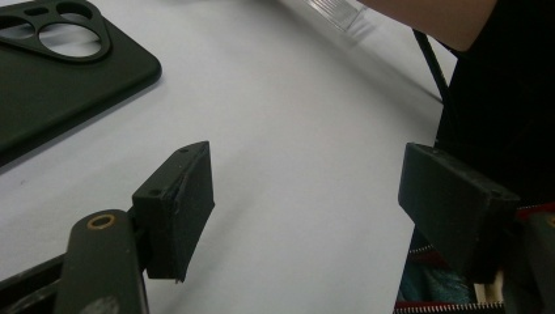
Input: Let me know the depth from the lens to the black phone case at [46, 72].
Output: 5.6 inches
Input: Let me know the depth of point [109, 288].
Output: 1.8 inches
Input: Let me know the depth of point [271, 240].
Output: 6.3 inches
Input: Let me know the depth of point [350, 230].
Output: 7.4 inches
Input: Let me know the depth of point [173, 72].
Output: 7.8 inches
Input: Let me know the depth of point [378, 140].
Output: 10.2 inches
